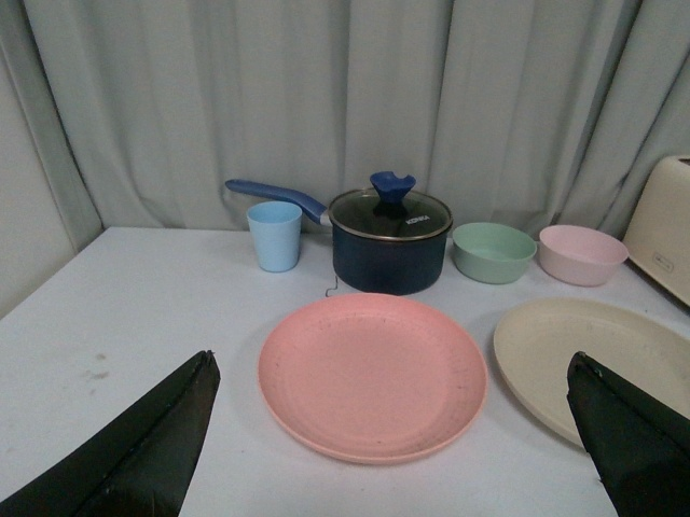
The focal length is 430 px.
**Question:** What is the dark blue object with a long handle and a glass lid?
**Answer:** A saucepan

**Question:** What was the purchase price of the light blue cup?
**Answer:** The photo cannot show that.

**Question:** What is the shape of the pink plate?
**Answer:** Round

**Question:** From the camera, how far is the spot at pixel (159, 297)? Tell me briefly.
**Answer:** Roughly 22.3 inches.

**Question:** Estimate the distance that separates the beige plate located at (561, 345) and the spot at pixel (178, 469). Tell me briefly.
**Answer:** roughly 19.5 inches

**Question:** The spot at pixel (597, 112) vs the beige plate located at (561, 345), which is nearer the lens? Tell me briefly.
**Answer:** I'd say the beige plate located at (561, 345).

**Question:** the depth at the spot at pixel (409, 350)? Tell me briefly.
**Answer:** It's 19.0 inches away.

